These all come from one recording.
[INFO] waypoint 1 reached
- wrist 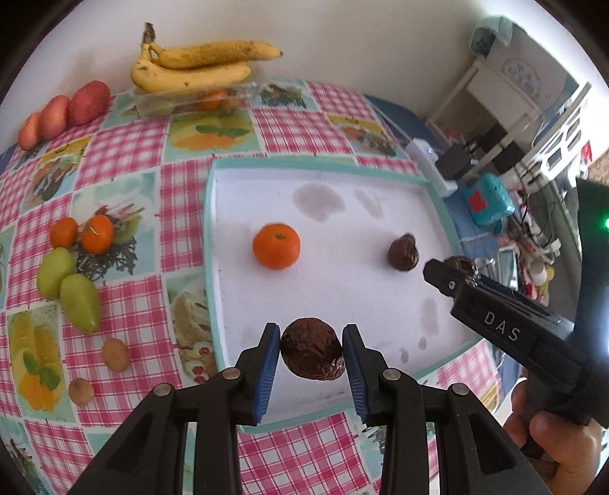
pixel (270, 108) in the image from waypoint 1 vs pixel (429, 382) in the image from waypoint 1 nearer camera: pixel (429, 382) in the image from waypoint 1
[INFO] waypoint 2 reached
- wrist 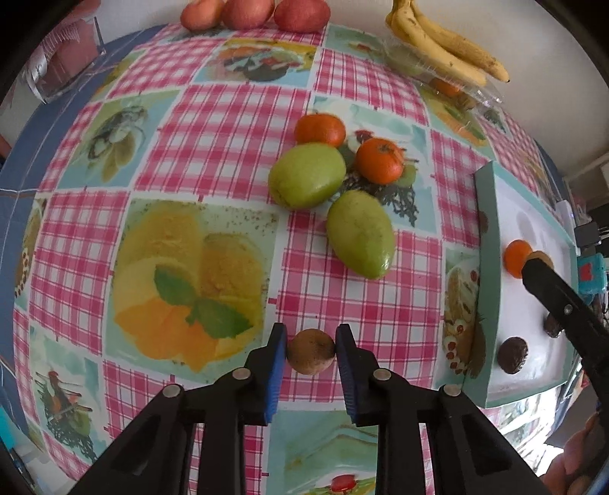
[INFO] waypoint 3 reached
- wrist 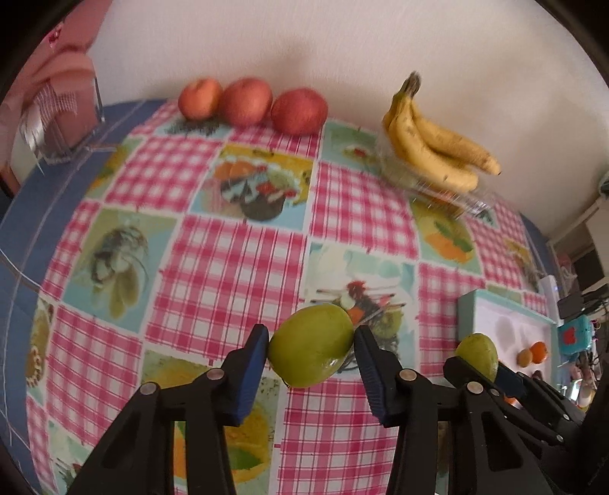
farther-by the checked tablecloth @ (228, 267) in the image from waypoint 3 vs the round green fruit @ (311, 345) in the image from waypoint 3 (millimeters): 89
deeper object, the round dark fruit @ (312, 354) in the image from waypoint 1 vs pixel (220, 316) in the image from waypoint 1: pixel (220, 316) in the image from waypoint 1
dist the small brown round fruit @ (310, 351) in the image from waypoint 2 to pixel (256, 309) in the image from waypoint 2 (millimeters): 42
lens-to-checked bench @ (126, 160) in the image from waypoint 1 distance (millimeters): 189
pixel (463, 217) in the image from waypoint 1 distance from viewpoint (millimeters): 352
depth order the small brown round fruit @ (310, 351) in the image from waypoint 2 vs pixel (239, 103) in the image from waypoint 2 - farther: pixel (239, 103) in the image from waypoint 2
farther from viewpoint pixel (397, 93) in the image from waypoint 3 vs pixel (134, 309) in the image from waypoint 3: pixel (397, 93) in the image from waypoint 3
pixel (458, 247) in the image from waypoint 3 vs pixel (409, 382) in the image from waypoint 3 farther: pixel (458, 247) in the image from waypoint 3
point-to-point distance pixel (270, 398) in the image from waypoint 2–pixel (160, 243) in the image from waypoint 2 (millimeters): 121
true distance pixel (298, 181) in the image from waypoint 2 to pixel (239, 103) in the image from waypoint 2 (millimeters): 116
